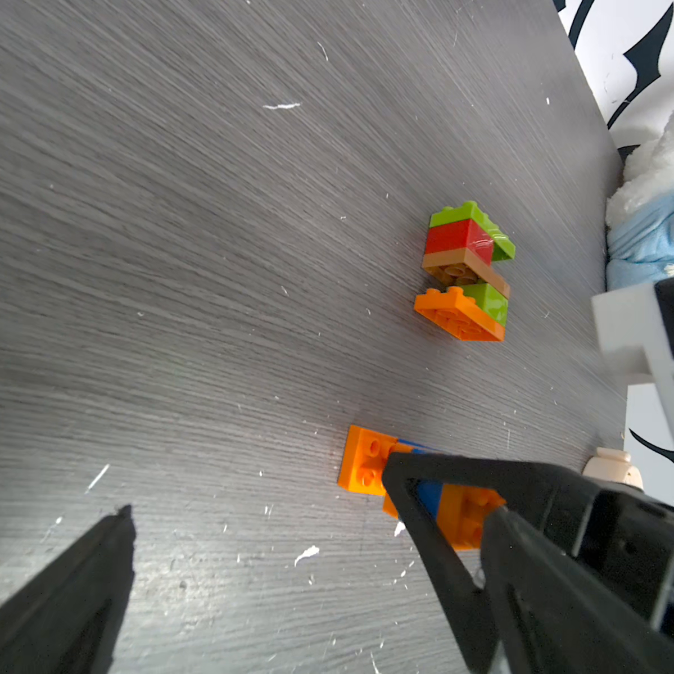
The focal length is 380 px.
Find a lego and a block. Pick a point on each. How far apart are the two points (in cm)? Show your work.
Lego: pixel (455, 267), depth: about 25.0 cm
Block: pixel (455, 312), depth: about 24.0 cm
Offset in the image plane: about 2.8 cm
Depth offset = 25.0 - 24.0 = 1.0 cm
Total distance = sqrt(offset in the image plane^2 + depth offset^2) = sqrt(2.8^2 + 1.0^2) = 3.0 cm
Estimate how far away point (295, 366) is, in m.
0.192
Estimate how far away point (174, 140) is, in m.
0.155
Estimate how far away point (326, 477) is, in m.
0.204
